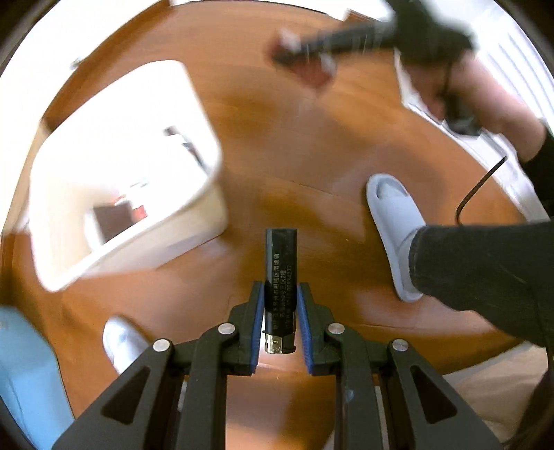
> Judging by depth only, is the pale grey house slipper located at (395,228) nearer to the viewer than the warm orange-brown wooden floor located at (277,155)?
Yes
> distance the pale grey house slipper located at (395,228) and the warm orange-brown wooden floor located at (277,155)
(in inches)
11.4
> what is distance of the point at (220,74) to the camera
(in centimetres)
46.2
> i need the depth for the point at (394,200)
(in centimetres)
39.8
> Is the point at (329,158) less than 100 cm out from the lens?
Yes
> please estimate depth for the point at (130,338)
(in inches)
13.1
